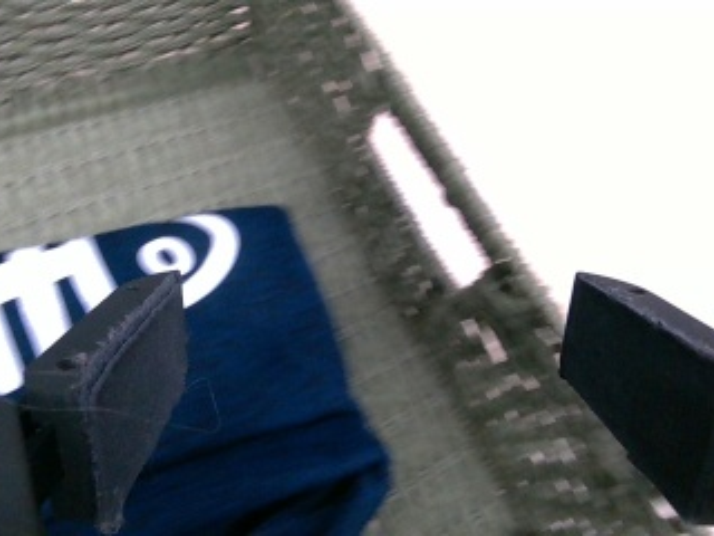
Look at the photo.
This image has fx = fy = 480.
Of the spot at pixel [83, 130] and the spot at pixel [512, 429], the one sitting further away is the spot at pixel [83, 130].
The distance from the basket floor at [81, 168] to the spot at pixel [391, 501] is 9.4 in.
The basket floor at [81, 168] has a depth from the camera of 10.3 in.
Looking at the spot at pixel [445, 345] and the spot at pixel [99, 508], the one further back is the spot at pixel [445, 345].
